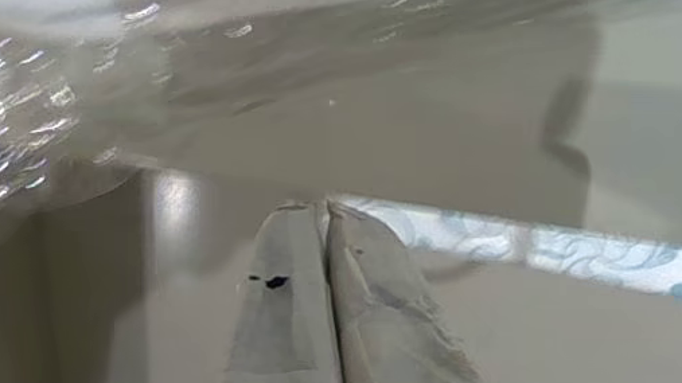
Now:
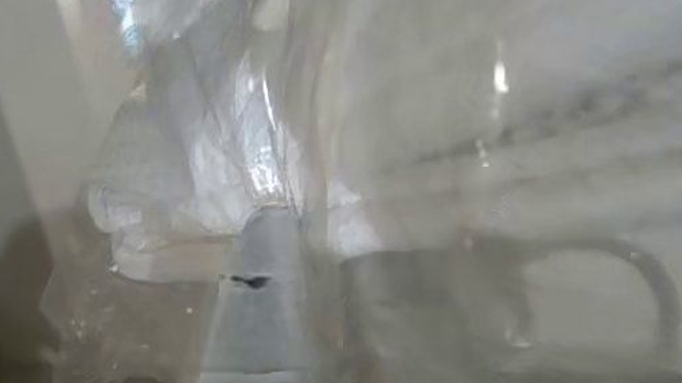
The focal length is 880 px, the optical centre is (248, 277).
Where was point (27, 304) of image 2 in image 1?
[99, 369]
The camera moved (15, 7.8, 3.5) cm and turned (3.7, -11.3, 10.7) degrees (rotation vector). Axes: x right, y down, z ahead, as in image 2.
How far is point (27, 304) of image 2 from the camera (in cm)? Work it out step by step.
Same point in image 1: (99, 369)
Lens distortion: small
With the camera's turn undone = (99, 369) rotated by (-3.7, 11.3, -10.7) degrees = (297, 435)
Parallax in x = 297 - 27 = 270 px
Pixels from centre = 297 - 248 = 49 px
Depth = (focal length * move right - pixels from centre * move ahead) / parallax = (880 * 15 - 49 * 3.5) / 270 = (13200 - 171.5) / 270 = 13028.5 / 270 = 48.3 cm
